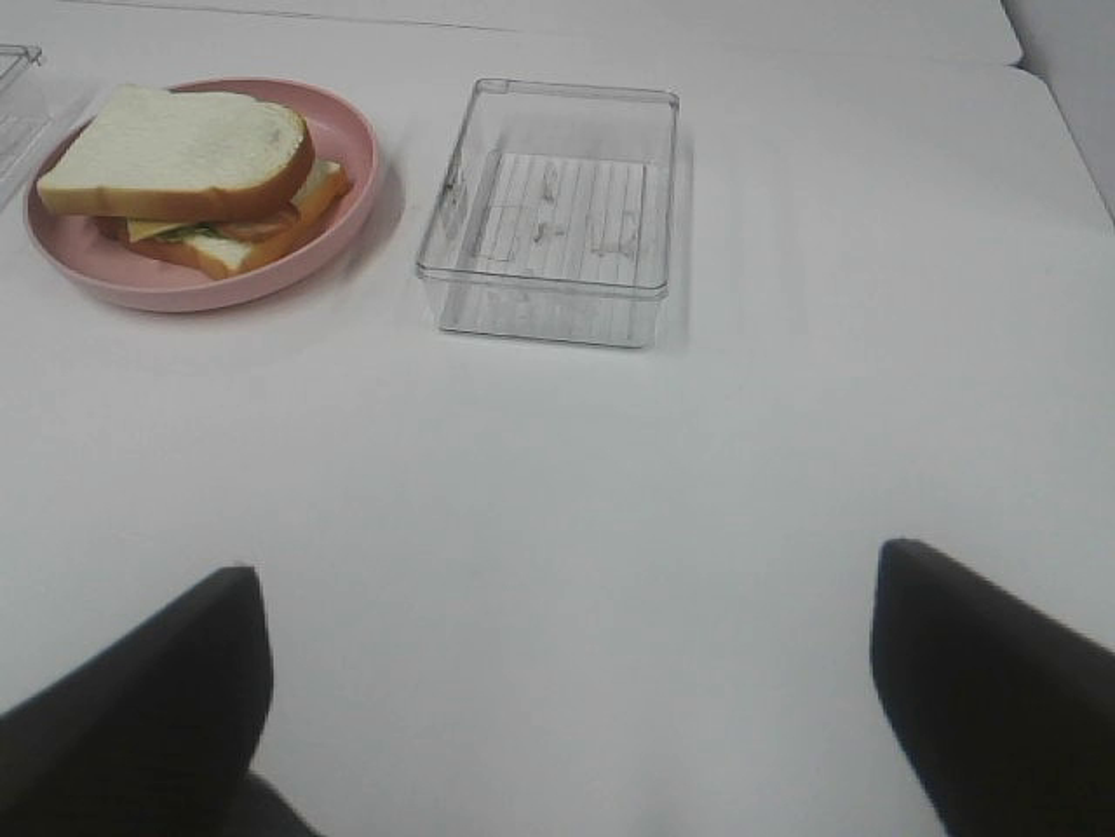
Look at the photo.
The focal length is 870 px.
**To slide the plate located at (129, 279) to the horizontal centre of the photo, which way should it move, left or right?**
Right

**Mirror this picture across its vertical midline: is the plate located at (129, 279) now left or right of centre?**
Right

